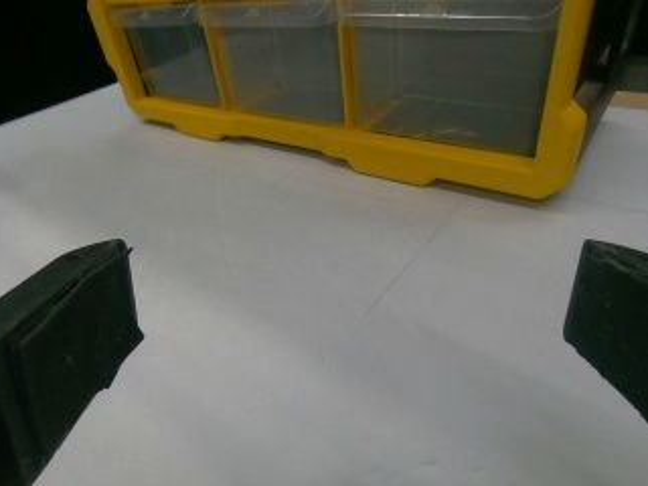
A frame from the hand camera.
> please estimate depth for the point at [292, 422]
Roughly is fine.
I'd say 16 centimeters.
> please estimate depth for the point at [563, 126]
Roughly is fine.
I'd say 22 centimeters.
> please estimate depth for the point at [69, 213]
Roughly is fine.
I'd say 30 centimeters.
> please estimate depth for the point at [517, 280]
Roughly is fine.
I'd say 21 centimeters.
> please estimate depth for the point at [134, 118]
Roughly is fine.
I'd say 45 centimeters.
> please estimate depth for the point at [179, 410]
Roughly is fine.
I'd say 17 centimeters.
